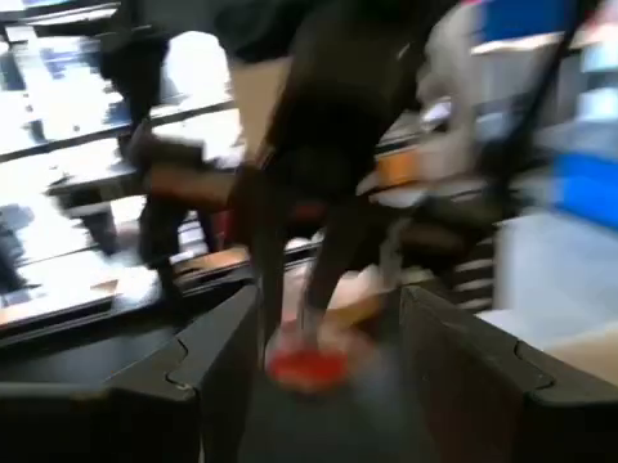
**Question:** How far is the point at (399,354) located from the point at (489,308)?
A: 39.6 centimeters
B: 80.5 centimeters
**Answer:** A

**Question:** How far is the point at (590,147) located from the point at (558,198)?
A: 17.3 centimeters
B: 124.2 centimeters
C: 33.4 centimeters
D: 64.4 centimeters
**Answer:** C

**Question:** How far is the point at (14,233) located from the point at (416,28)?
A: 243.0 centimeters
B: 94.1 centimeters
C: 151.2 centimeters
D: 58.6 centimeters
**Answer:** A

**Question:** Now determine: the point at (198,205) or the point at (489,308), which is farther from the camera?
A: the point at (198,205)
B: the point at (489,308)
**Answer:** B

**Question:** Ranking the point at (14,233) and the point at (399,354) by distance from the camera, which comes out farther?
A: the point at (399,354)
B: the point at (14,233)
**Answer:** B

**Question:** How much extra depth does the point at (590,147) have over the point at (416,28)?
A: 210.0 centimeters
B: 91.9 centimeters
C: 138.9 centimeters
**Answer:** A

